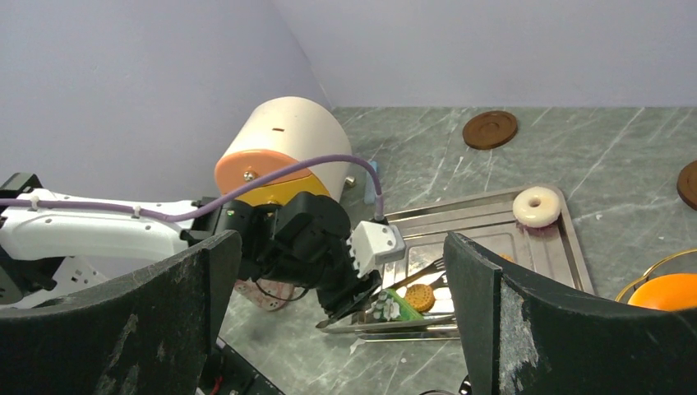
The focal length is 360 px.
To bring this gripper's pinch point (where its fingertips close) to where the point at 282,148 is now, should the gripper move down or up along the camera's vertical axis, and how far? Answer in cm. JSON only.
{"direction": "up", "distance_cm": 10.0}

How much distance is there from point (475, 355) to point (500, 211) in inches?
21.47

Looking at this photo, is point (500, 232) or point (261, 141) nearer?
point (500, 232)

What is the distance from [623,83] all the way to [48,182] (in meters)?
1.060

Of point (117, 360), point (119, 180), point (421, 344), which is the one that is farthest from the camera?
point (119, 180)

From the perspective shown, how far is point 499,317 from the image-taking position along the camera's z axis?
0.092 metres

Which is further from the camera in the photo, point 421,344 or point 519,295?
point 421,344

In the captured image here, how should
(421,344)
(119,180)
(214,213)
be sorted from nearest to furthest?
(214,213) < (421,344) < (119,180)

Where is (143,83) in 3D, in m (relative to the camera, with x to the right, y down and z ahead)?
(-0.451, -0.239, 0.753)

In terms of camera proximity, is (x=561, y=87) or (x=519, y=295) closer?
(x=519, y=295)

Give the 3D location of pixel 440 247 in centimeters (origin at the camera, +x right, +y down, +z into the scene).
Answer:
(14.8, 8.9, 61.6)

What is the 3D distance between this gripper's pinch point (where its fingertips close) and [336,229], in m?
0.247

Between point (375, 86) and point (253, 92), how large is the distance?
1.075ft

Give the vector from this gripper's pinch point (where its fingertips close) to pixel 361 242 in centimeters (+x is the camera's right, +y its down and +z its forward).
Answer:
(1.4, 4.1, 30.8)

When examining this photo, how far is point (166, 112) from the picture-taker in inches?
31.25

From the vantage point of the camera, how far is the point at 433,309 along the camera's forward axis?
1.800 ft

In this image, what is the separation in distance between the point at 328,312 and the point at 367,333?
0.111m

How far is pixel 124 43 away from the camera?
717 mm

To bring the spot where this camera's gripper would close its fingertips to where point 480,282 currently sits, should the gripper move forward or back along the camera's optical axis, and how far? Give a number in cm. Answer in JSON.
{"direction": "back", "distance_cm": 4.4}

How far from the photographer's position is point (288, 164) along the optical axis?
61.6 cm

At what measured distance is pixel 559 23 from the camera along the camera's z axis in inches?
24.03

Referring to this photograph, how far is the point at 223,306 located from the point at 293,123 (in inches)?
22.00

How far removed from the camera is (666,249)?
18.21 inches

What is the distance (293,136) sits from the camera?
2.090 ft

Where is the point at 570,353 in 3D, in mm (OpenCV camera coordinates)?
(38, 28, 62)

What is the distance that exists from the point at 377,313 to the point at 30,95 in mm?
713

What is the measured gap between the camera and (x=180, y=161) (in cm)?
83.1
